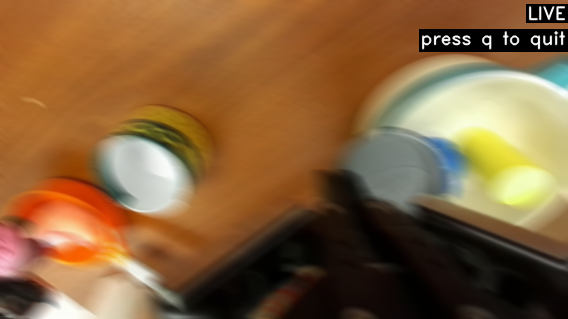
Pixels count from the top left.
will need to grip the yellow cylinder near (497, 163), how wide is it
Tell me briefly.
Something like 3 centimetres.
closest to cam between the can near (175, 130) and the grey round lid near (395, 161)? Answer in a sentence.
Pretty sure it's the grey round lid.
